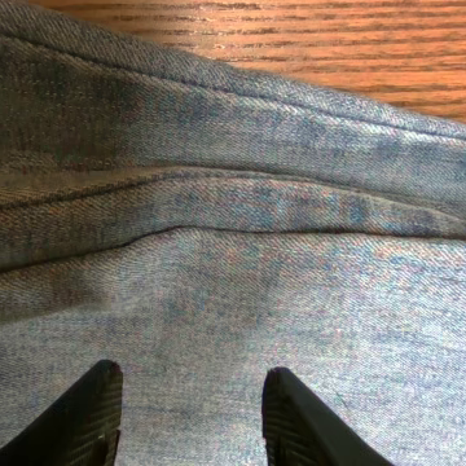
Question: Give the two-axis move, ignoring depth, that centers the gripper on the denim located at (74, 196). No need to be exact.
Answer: 3 cm left, 3 cm up.

